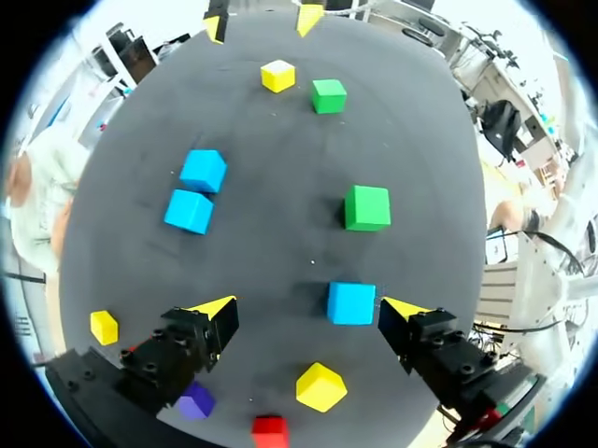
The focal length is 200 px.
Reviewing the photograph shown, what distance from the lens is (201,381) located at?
131mm

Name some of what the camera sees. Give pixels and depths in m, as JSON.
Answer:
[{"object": "single blue cube", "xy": [352, 302], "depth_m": 0.129}]

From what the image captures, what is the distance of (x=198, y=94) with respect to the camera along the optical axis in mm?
203

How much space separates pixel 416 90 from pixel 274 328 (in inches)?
15.05

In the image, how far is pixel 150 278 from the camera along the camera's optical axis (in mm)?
150

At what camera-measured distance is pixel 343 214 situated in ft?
0.571

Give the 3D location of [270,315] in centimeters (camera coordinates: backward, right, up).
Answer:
(-15.2, -3.2, -7.3)

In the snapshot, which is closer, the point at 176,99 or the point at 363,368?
the point at 363,368

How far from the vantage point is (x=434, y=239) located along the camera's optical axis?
6.86 inches

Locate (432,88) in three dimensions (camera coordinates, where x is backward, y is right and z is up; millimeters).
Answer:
(-236, 226, 256)

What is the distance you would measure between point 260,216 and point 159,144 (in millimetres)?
180

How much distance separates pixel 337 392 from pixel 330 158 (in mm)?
211

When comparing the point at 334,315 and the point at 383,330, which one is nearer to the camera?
the point at 383,330

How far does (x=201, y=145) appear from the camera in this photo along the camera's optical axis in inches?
7.22

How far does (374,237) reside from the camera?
17.1 centimetres

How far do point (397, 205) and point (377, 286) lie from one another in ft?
0.263

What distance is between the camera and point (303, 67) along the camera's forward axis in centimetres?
21.9

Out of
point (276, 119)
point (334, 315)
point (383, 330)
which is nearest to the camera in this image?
point (383, 330)
